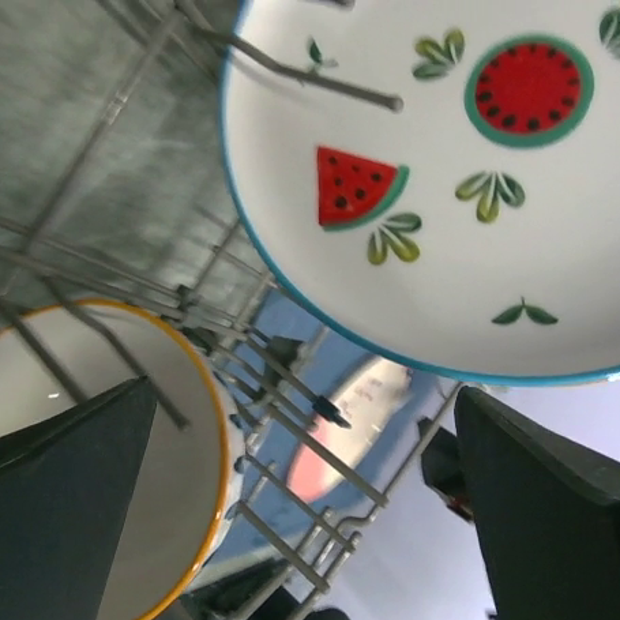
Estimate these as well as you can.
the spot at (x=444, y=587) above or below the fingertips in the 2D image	below
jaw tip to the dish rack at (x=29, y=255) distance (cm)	14.8
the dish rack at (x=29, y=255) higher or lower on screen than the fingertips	higher
